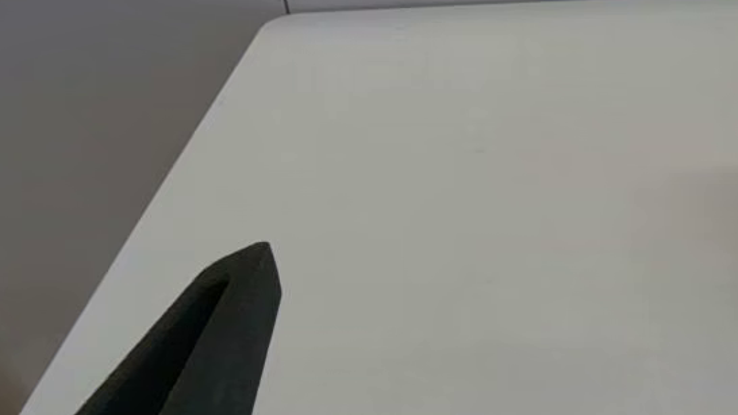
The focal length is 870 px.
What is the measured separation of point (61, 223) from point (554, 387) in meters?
0.690

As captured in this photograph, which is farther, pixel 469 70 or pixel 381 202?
pixel 469 70

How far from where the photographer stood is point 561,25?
672 mm

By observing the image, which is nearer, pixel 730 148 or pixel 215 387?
pixel 215 387

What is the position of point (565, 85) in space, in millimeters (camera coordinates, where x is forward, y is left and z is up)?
(594, -135, 83)

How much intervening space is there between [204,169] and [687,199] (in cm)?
29.2

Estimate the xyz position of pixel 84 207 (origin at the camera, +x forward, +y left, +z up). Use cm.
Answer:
(92.8, 26.9, -0.4)

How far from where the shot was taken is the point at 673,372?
36.5cm

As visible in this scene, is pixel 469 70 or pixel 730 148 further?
pixel 469 70

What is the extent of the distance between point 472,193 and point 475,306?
3.89 inches

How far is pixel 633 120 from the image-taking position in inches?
21.44

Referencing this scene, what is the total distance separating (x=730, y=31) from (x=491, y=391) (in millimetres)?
394

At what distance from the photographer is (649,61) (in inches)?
23.91

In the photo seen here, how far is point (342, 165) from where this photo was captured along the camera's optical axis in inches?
21.67

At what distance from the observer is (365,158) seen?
0.553m

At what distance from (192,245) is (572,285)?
0.689 feet

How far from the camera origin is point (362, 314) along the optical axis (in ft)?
1.423

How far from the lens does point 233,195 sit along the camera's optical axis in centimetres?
53.9

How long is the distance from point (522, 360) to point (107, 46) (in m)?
0.548

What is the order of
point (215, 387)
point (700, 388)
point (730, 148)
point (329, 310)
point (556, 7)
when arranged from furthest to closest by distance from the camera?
1. point (556, 7)
2. point (730, 148)
3. point (329, 310)
4. point (700, 388)
5. point (215, 387)

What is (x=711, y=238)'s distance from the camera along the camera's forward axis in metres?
0.438

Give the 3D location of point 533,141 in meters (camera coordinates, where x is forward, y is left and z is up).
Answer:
(0.540, -0.102, 0.041)

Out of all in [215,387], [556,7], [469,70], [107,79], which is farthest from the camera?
[107,79]
